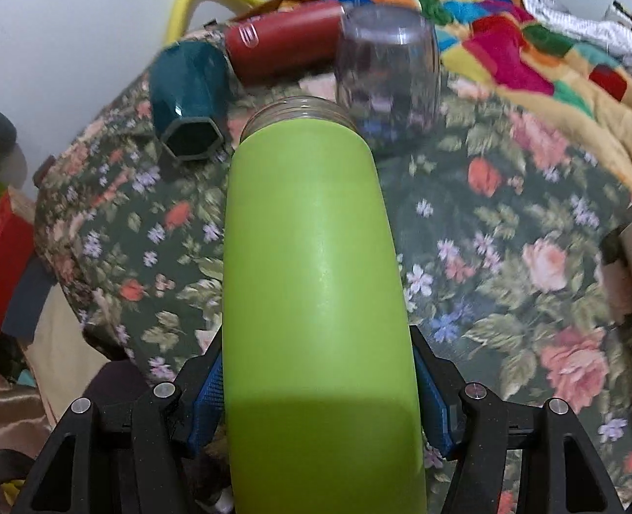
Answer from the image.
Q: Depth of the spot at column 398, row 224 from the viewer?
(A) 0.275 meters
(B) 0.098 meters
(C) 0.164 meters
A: C
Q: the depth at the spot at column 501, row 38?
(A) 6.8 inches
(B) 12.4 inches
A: B
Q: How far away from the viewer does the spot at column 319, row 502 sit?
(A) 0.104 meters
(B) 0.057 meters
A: B
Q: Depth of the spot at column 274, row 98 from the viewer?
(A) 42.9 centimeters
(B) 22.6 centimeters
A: B
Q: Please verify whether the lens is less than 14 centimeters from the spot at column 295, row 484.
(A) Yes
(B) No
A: A
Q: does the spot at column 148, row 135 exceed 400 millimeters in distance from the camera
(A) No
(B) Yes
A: A
